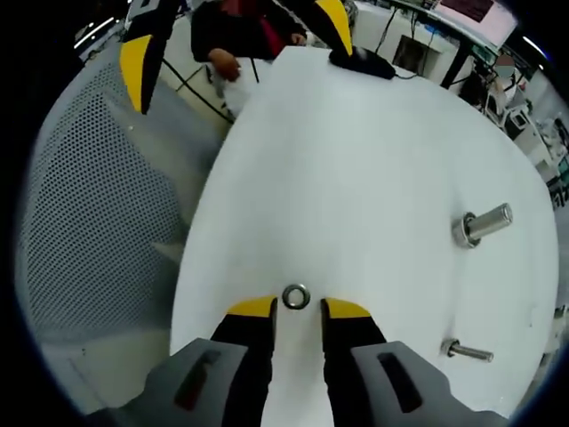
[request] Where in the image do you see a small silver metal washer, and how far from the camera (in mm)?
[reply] 295,295, 123 mm
